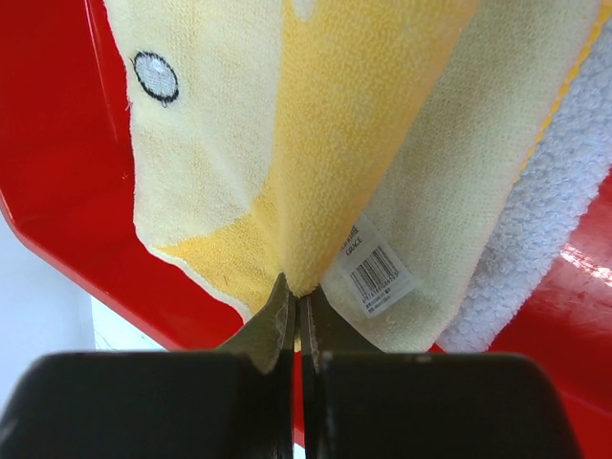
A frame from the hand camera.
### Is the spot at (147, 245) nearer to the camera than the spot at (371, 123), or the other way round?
the spot at (371, 123)

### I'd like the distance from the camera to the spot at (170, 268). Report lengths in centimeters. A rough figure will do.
20cm

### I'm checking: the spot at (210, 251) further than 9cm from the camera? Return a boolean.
true

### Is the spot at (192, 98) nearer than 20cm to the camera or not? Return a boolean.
true

